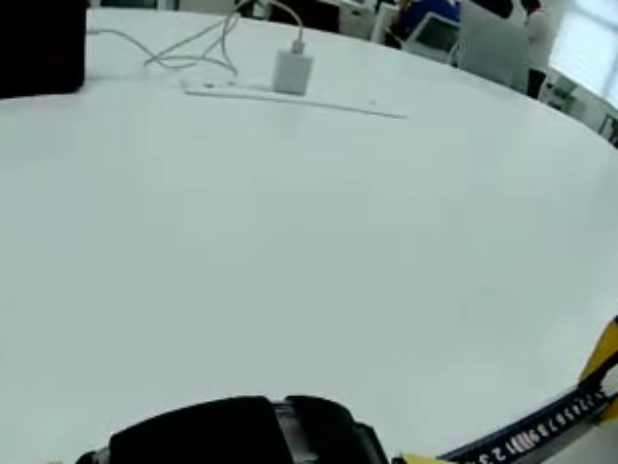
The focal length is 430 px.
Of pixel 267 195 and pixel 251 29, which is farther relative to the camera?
pixel 251 29

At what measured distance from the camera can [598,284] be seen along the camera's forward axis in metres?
0.35

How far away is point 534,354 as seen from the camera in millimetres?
247

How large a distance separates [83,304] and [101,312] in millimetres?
11

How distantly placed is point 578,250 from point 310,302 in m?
0.34

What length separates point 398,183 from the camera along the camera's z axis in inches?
14.86

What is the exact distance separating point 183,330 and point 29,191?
0.15 meters

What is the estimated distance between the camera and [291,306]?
22.4 cm

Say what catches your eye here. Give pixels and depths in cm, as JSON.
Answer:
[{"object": "blade", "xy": [536, 438], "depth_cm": 18.6}]

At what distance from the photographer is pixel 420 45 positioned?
274.6 cm

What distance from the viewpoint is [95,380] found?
0.16 meters

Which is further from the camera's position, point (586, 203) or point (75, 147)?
point (586, 203)

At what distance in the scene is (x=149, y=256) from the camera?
0.733 feet

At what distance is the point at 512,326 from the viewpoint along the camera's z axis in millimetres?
263

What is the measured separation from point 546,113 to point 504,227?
0.97m

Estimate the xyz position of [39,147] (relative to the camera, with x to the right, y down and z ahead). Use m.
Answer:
(-0.206, -0.069, 0.278)

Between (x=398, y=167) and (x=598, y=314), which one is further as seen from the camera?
(x=398, y=167)

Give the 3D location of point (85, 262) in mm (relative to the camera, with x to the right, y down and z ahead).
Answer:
(-120, 15, 206)
